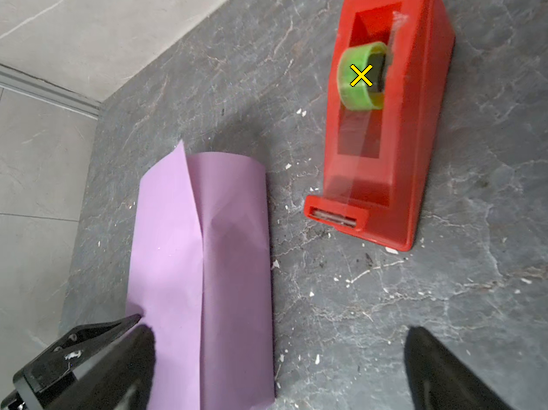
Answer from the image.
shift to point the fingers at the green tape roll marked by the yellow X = Right 4.9 cm and up 5.8 cm
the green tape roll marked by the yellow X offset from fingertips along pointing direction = 11.4 cm
